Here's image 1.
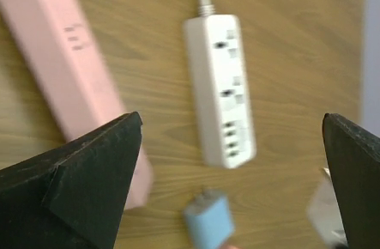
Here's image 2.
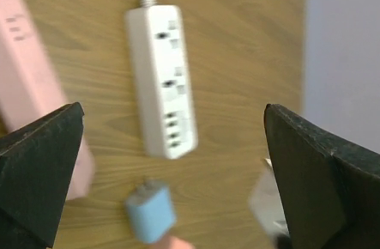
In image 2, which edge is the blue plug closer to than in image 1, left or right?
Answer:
left
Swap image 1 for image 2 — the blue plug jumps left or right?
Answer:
left
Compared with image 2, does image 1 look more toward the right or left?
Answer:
left
